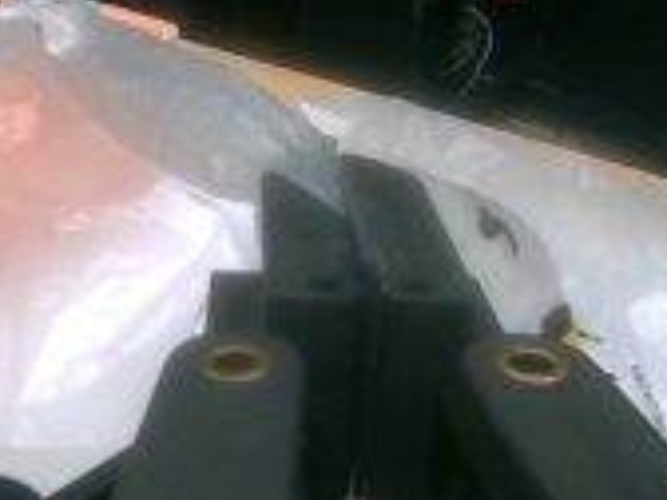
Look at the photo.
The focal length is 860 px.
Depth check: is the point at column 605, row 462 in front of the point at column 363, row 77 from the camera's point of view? yes
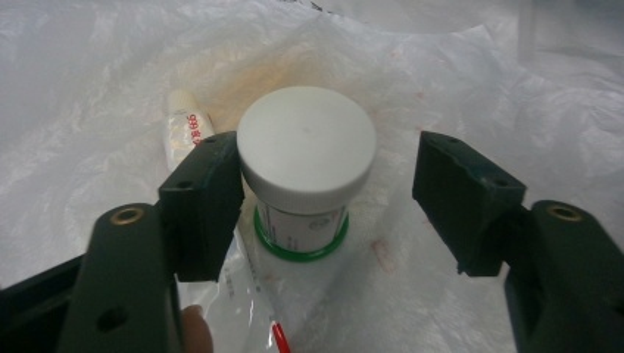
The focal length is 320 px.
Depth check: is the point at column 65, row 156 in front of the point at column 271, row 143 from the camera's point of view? no
